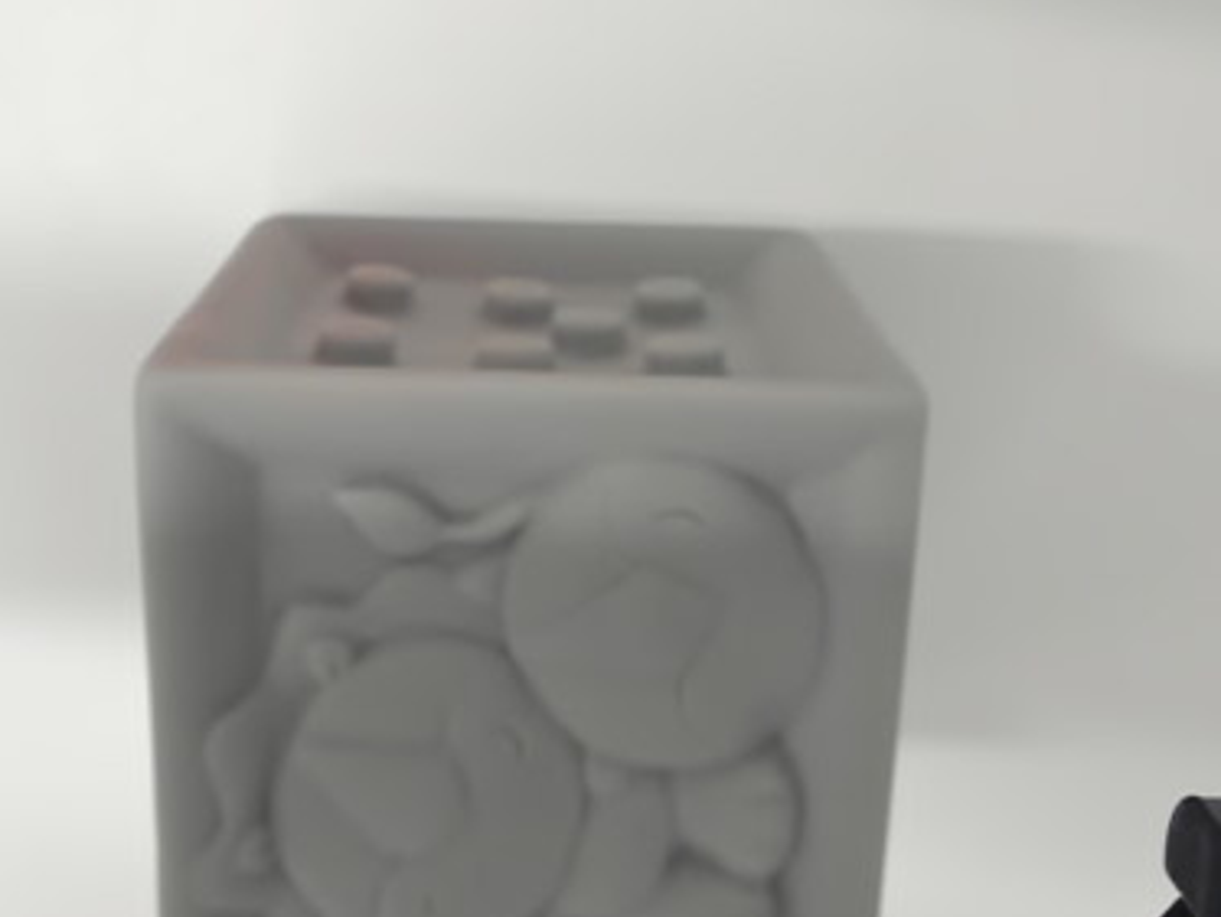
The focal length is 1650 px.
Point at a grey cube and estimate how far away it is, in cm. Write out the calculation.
Pixel: (533, 507)
Edges: (153, 628), (904, 644)
Apparent size = sqrt((904 - 153)^2 + (644 - 628)^2) = 751 px
True size ≈ 5.3 cm
Distance = focal length * true size / apparent size = 1650 * 5.3 / 751 = 11.6 cm
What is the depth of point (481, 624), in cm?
12.0
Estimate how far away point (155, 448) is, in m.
0.112
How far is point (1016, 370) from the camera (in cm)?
16.5
